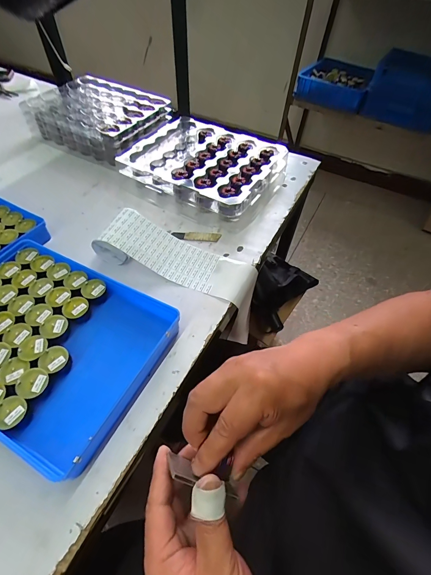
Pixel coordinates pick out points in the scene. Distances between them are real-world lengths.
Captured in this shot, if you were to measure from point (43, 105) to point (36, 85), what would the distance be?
0.311 m

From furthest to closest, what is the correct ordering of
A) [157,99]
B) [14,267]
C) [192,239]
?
1. [157,99]
2. [192,239]
3. [14,267]

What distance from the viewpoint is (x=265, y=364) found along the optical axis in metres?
0.247

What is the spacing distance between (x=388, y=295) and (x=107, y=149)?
1382mm

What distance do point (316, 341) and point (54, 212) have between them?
574 mm

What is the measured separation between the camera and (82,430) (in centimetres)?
34.4

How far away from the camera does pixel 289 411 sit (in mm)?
236

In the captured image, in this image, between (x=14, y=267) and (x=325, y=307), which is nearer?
(x=14, y=267)

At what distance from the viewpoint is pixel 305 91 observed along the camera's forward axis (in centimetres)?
140.0

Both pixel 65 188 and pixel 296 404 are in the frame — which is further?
pixel 65 188

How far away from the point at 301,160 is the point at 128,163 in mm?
428

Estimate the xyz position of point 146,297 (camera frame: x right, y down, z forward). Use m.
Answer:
(-0.102, 0.015, 0.420)

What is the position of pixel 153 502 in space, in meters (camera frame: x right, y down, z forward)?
(-0.051, 0.178, 0.237)

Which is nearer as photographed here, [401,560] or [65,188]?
[401,560]

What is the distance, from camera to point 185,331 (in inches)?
16.90

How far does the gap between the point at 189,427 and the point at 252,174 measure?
1.612 ft

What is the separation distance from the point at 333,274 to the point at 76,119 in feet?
4.135

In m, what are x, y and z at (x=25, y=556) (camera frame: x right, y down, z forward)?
(-0.185, 0.262, 0.279)

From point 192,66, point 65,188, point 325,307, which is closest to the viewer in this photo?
point 65,188

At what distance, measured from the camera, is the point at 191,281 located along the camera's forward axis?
1.597 feet

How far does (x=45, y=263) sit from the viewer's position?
1.527ft

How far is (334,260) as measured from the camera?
149.9 centimetres

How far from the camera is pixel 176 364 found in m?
0.397
